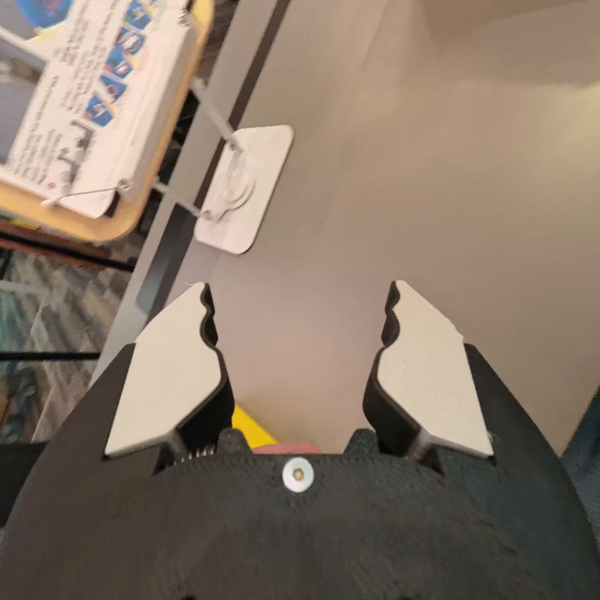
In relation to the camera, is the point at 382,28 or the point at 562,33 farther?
the point at 382,28

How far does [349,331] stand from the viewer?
11.74 inches

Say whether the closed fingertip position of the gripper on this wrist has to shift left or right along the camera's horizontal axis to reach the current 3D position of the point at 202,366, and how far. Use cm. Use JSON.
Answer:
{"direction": "left", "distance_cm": 3.0}

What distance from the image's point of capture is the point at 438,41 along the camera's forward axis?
30.3 centimetres

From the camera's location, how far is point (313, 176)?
37.0 centimetres

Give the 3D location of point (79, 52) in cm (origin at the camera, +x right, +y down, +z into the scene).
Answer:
(-23.8, -26.8, 27.2)

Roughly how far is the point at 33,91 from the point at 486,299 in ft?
1.672

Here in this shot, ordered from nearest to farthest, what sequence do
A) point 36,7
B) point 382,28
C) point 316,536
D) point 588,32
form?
point 316,536 < point 588,32 < point 36,7 < point 382,28

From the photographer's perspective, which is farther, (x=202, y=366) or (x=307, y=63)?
(x=307, y=63)

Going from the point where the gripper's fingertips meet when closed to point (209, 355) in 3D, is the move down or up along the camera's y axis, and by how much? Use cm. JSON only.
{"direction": "down", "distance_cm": 2.8}

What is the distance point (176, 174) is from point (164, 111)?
34.3cm

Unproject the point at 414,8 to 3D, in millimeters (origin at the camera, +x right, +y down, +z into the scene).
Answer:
(150, -381, 329)

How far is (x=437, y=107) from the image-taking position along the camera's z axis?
0.951 feet

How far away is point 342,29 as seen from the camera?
1.281 ft

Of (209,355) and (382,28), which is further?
(382,28)

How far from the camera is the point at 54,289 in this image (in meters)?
3.123

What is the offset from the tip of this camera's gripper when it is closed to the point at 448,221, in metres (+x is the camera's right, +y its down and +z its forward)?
(0.155, -0.072, 0.120)

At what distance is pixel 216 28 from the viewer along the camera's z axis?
208.6 cm

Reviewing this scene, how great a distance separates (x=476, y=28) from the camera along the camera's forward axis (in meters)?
0.282

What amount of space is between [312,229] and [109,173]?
24.7 cm

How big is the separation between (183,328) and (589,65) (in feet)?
1.289

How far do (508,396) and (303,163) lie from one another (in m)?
0.397

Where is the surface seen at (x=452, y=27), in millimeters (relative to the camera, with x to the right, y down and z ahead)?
(180, -320, 296)

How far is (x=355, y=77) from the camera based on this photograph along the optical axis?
0.360 meters

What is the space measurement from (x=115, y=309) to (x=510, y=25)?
102.56 inches

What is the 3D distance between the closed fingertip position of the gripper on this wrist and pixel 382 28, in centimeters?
43.7

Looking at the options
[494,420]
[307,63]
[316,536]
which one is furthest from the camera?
[307,63]
